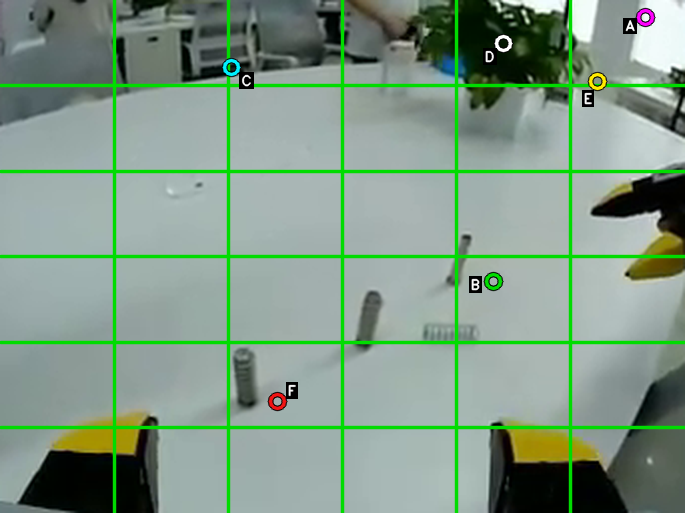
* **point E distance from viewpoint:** 4353 millimeters.
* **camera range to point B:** 456 millimeters.
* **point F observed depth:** 311 millimeters.
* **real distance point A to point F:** 5844 millimeters.
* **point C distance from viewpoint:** 2831 millimeters.
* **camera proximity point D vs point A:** Point D.
